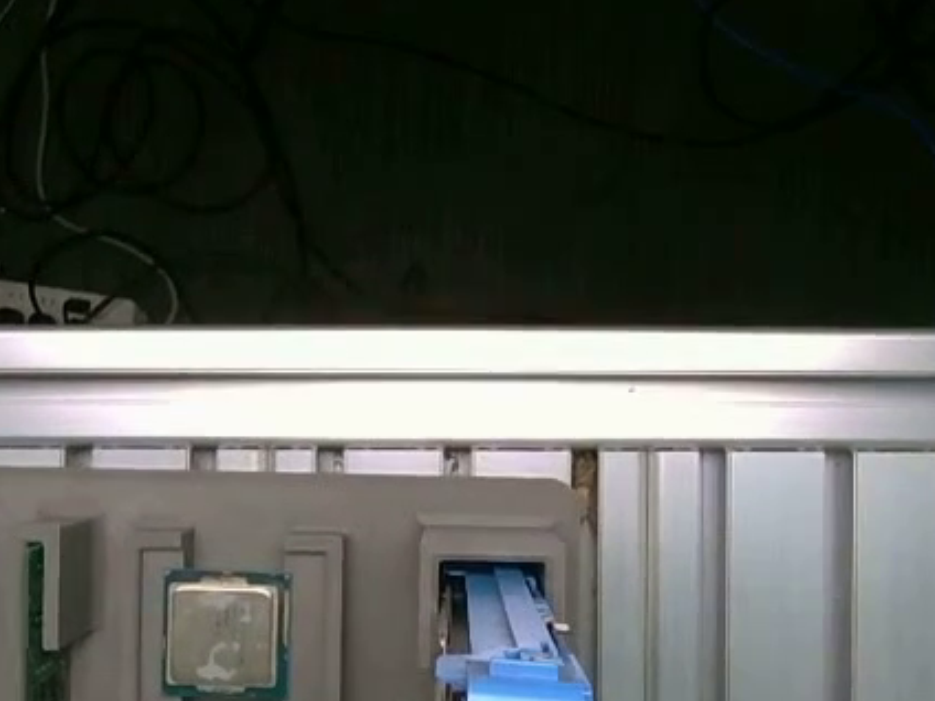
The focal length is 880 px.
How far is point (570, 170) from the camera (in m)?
1.12
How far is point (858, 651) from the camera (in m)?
0.28
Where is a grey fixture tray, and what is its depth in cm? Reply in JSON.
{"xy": [340, 501], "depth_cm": 27.0}
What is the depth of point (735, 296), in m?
1.12
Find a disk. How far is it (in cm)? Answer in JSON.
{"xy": [510, 633], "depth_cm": 17.5}
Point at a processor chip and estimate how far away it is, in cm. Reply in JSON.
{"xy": [226, 633], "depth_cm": 25.8}
